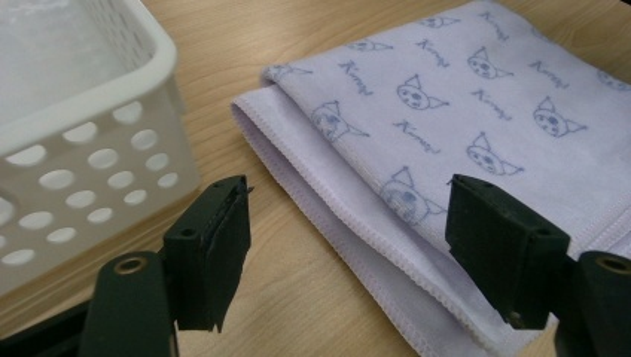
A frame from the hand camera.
| range delta the surface at (424, 208) minus the surface at (94, 89) | 1.8 inches |
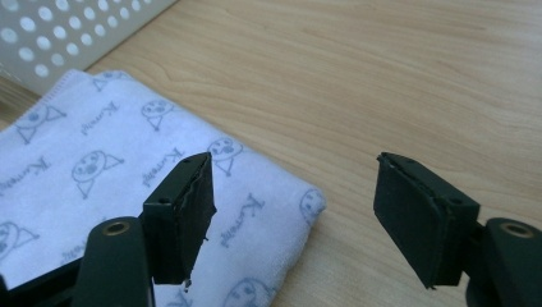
| range delta the surface at (538, 156) minus the surface at (230, 181) | 1.0 inches |
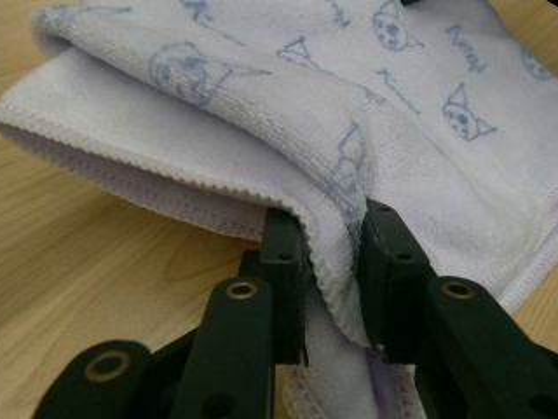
| range delta the surface at (394, 39) minus the surface at (306, 109) | 2.9 inches |
